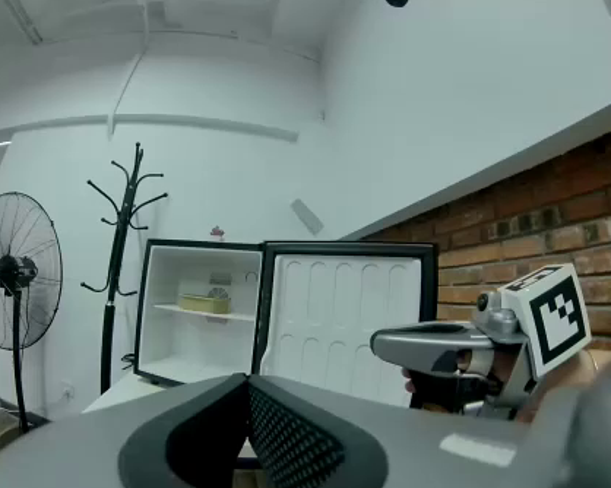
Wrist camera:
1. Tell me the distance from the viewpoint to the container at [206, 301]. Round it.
~60 cm
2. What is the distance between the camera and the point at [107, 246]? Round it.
~88 cm
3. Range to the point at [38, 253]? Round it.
~69 cm
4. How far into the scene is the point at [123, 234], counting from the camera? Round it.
~76 cm
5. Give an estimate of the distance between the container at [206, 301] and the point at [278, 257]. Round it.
~27 cm
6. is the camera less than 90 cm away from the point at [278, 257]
Yes
